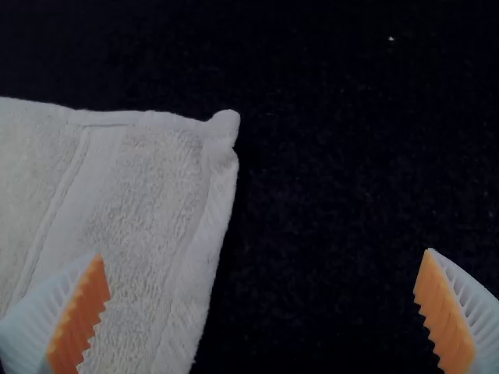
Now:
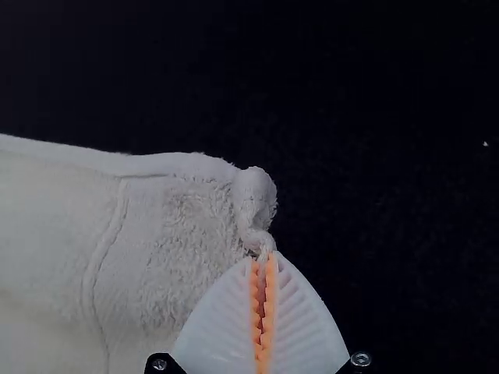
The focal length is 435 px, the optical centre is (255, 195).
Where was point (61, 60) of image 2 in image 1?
out of view
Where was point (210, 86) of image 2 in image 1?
[119, 17]
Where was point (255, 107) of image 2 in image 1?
[158, 28]
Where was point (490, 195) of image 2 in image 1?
[399, 85]
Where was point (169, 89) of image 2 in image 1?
[83, 25]
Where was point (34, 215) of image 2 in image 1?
out of view
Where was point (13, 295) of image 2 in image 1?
out of view
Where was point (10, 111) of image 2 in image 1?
out of view
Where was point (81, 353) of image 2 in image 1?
out of view
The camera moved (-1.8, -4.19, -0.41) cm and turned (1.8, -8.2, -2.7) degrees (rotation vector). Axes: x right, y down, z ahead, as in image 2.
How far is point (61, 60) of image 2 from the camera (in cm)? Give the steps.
Same point in image 1: out of view, so can't triangulate
Depth ~ 32.9 cm
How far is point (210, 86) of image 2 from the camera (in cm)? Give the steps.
Same point in image 1: (119, 17)
Lens distortion: too large to triangulate
Depth ~ 25.7 cm
